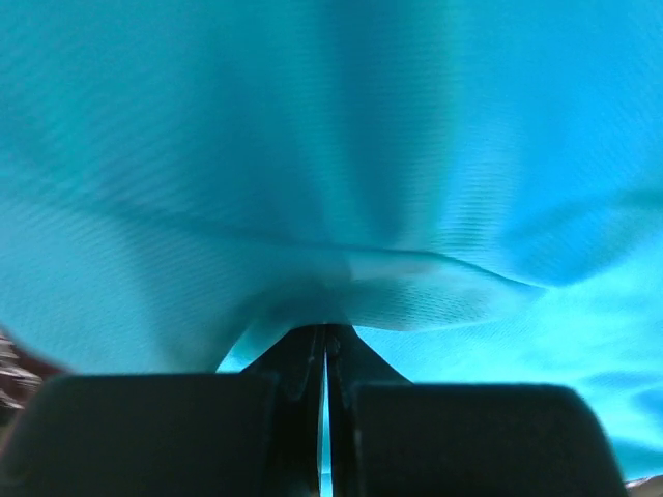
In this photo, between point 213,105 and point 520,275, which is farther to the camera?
point 520,275

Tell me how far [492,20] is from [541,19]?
11 millimetres

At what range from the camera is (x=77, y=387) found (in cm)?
3.3

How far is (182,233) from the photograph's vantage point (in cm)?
10.7

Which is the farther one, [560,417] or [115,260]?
[115,260]

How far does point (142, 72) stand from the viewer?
0.086 metres

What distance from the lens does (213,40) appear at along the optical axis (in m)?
0.083

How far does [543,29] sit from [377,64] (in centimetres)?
3.7

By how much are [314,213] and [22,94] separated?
69 millimetres

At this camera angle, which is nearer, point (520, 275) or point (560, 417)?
point (560, 417)

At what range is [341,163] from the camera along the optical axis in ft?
0.334

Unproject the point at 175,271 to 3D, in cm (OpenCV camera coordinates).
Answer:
(-4.5, 0.6, 11.4)

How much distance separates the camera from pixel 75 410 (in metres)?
0.031

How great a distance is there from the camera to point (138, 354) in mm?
132

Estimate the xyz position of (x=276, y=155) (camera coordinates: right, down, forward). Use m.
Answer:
(-0.014, -0.024, 0.099)

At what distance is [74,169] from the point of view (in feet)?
0.311

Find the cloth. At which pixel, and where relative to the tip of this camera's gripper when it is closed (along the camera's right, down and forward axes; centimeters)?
(332,186), offset (0.2, -3.6, -4.4)

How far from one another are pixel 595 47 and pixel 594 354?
0.414ft
